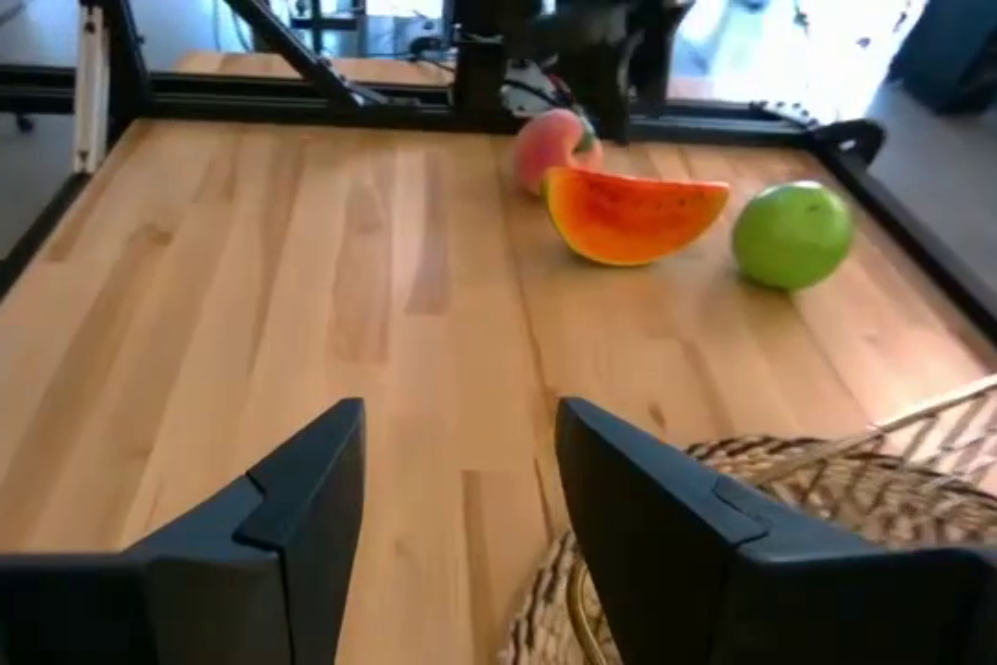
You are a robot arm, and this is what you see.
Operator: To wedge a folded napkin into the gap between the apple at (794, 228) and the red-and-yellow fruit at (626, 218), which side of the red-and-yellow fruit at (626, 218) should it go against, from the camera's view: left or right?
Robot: Right.
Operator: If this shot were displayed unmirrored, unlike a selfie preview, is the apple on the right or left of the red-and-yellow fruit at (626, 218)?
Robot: Right.
